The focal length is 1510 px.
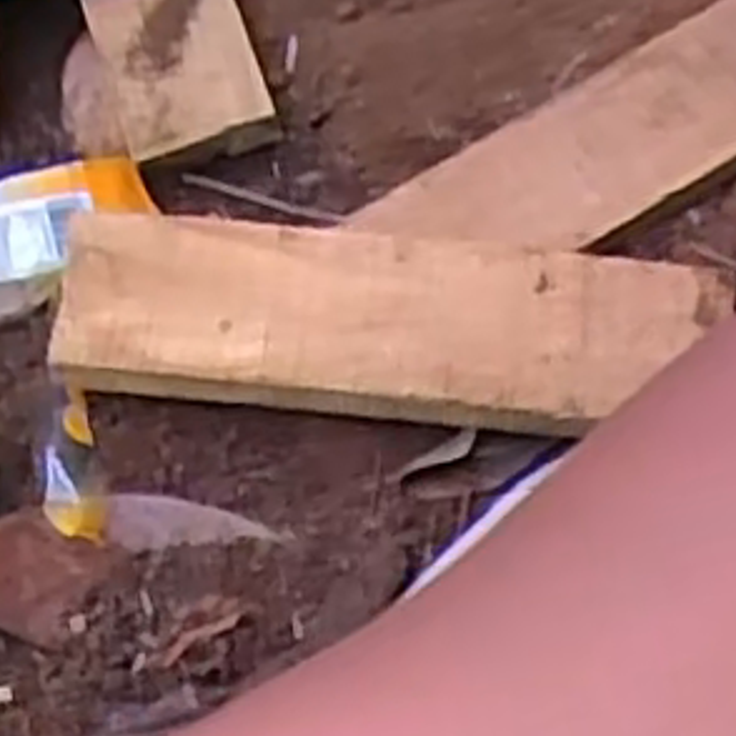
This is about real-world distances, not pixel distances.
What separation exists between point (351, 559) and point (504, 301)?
0.346 feet

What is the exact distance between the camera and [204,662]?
1.702 ft

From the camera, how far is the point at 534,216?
0.57 meters

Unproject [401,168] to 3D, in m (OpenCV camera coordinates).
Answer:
(0.014, -0.082, 0.625)

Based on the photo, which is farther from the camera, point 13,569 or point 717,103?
point 717,103

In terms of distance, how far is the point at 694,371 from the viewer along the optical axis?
0.897 ft

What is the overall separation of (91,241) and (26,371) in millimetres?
65

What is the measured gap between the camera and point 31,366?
58.8 cm

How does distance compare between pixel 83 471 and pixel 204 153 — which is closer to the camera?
pixel 83 471

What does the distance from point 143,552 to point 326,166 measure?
18.7 centimetres

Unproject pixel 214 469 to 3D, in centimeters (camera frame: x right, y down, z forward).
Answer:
(-5.7, 3.8, 55.8)

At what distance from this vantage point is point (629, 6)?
0.62 metres

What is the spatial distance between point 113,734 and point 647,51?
329 mm

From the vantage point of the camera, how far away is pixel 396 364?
1.723 feet

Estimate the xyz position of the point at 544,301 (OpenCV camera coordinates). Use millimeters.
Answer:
(62, -23, 536)

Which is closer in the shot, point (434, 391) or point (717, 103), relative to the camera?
point (434, 391)

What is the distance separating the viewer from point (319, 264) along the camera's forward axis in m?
0.55

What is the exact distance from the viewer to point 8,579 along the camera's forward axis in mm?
525

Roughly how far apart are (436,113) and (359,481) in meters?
0.17

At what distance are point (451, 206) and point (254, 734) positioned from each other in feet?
1.27

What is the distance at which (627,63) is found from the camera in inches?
23.70
